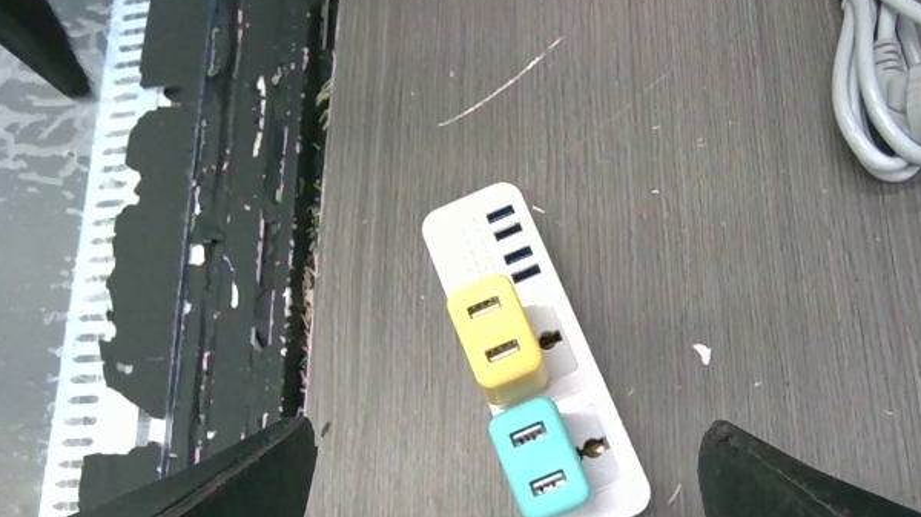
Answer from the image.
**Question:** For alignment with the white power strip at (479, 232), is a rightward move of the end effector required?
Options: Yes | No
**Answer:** No

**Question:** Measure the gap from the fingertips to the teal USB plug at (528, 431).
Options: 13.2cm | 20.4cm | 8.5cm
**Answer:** 8.5cm

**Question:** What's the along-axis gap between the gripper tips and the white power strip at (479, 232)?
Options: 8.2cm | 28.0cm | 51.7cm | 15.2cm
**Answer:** 15.2cm

